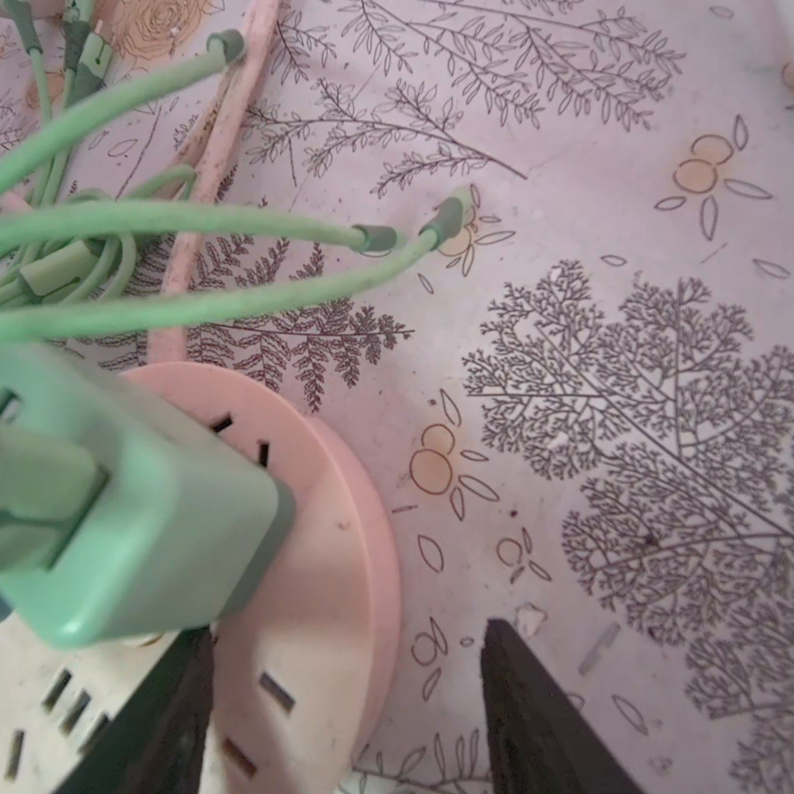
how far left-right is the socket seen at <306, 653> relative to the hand 7 millimeters to the left
